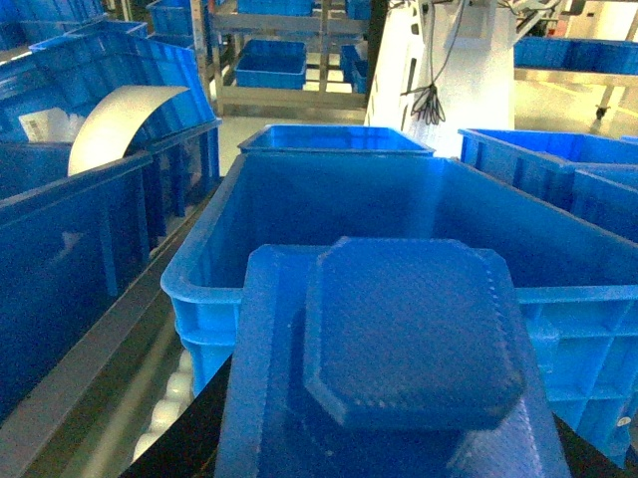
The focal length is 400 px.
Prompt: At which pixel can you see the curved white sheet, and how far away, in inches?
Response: <121, 119>, 20.8 inches

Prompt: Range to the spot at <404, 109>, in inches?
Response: 53.7 inches.

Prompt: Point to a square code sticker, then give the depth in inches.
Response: Not in the image.

